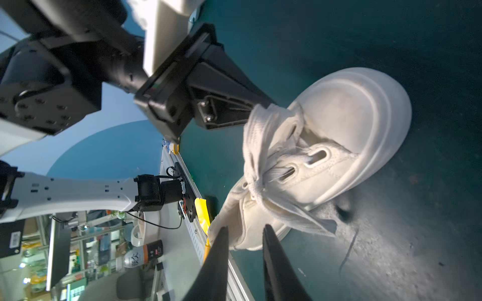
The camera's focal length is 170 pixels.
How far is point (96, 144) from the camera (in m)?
0.63
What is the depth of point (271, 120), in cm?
12.5
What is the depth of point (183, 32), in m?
0.14
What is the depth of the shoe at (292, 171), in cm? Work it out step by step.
Real size ≈ 20.6 cm
Edges: (235, 249), (370, 69)
Size in pixels = √((370 − 235)² + (249 − 69)²) = 225 px
Distance = focal length × real size ÷ size in pixels = 170 × 20.6 ÷ 225 = 15.6 cm
